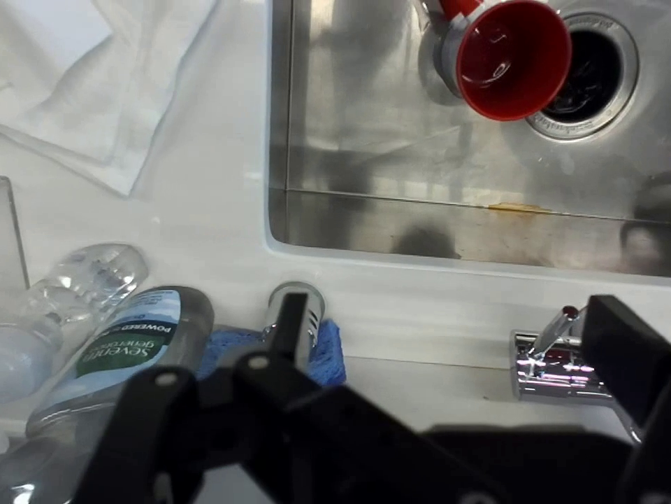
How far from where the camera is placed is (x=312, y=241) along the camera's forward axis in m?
0.44

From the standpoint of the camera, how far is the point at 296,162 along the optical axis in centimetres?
54.6

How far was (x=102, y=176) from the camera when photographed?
14.56 inches

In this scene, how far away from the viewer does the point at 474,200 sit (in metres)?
0.56

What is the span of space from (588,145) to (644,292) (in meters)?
0.20

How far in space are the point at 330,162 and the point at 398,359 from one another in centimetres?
22.4

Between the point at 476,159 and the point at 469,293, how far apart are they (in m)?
0.19

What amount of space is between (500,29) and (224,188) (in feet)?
0.95

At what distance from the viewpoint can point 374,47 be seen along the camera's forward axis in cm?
50.1

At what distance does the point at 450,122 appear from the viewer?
528mm

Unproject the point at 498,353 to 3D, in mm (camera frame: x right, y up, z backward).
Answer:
(138, -86, -432)

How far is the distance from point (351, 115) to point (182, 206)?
0.719 ft

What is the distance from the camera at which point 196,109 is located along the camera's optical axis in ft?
1.17

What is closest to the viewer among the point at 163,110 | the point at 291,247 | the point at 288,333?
the point at 288,333

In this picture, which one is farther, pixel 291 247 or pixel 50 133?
pixel 291 247

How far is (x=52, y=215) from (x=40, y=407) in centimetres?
15.7

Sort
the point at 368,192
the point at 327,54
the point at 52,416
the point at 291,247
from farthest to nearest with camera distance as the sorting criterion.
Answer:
the point at 368,192, the point at 327,54, the point at 291,247, the point at 52,416

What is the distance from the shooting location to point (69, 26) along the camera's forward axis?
311mm

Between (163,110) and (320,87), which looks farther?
(320,87)

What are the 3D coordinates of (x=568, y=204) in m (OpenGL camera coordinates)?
(0.256, 0.052, -0.558)

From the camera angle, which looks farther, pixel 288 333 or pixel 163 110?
pixel 163 110

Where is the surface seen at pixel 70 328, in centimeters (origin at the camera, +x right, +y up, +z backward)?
(-17.8, -5.1, -34.9)

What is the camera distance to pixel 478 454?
0.09 m
